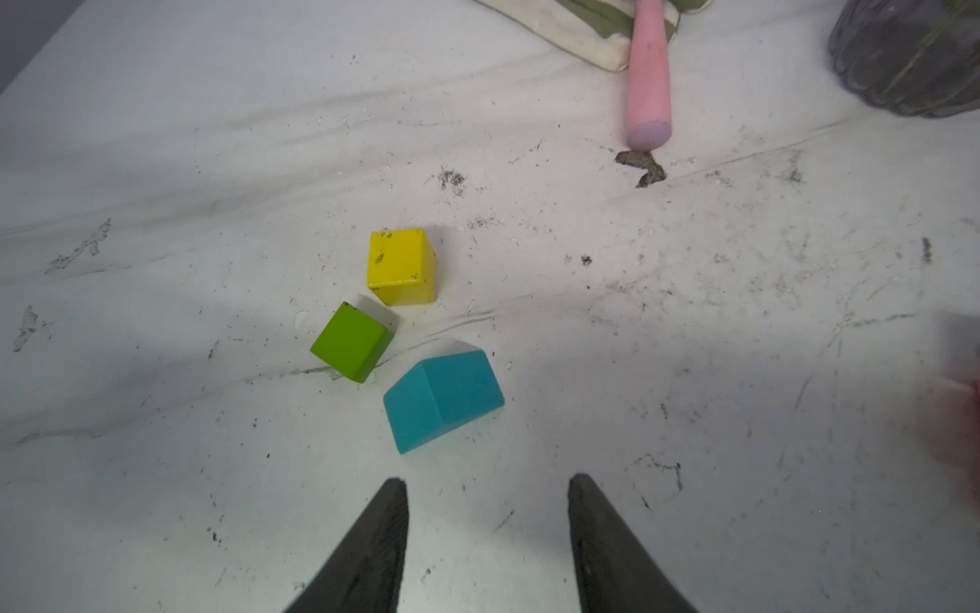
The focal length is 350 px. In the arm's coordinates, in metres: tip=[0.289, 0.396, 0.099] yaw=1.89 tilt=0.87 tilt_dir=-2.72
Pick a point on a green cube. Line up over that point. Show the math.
Green cube: at (352, 343)
Spot straight below the gripper: (500, 474)
Gap right in the picture ≈ -0.074 m
Gap up in the picture ≈ 0.058 m
Picture right, in the arm's axes = (cos(yaw), sin(yaw)) = (cos(1.89), sin(1.89)) = (-0.314, 0.949)
Picture up, in the arm's axes = (-sin(yaw), cos(yaw)) = (-0.949, -0.314)
Move = gap right × picture right + gap up × picture up = -0.074 × (-0.314, 0.949) + 0.058 × (-0.949, -0.314) = (-0.032, -0.088) m
Goal = tip + move = (0.289, 0.396) + (-0.032, -0.088) = (0.257, 0.308) m
Length of the move = √((-0.032)² + (-0.088)²) = 0.094 m
Already lined up (within 0.02 m)? 0.094 ≥ 0.02, so no
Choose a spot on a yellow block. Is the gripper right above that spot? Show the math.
Yellow block: at (403, 256)
Spot straight below the gripper: (500, 474)
Gap right in the picture ≈ -0.045 m
Gap up in the picture ≈ 0.096 m
Picture right, in the arm's axes = (cos(yaw), sin(yaw)) = (cos(1.89), sin(1.89)) = (-0.314, 0.949)
Picture up, in the arm's axes = (-sin(yaw), cos(yaw)) = (-0.949, -0.314)
Move = gap right × picture right + gap up × picture up = -0.045 × (-0.314, 0.949) + 0.096 × (-0.949, -0.314) = (-0.077, -0.073) m
Goal = tip + move = (0.289, 0.396) + (-0.077, -0.073) = (0.212, 0.323) m
Length of the move = √((-0.077)² + (-0.073)²) = 0.106 m
Lined up (within 0.02 m)? 0.106 ≥ 0.02, so no
